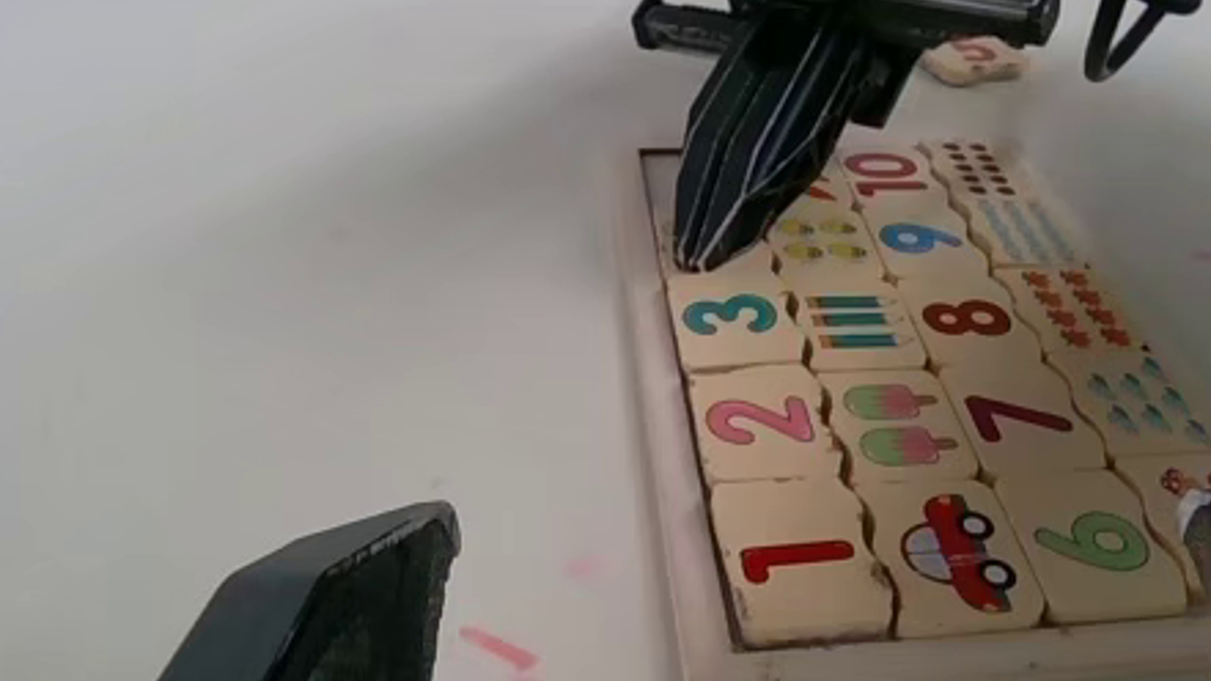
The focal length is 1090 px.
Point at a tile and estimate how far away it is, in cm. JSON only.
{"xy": [805, 575], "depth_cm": 19.0}
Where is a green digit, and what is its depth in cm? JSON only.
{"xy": [1091, 531], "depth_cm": 20.5}
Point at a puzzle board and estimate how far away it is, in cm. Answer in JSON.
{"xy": [926, 448], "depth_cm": 22.0}
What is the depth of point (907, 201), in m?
0.300
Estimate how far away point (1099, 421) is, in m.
0.232
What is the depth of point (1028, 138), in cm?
35.1
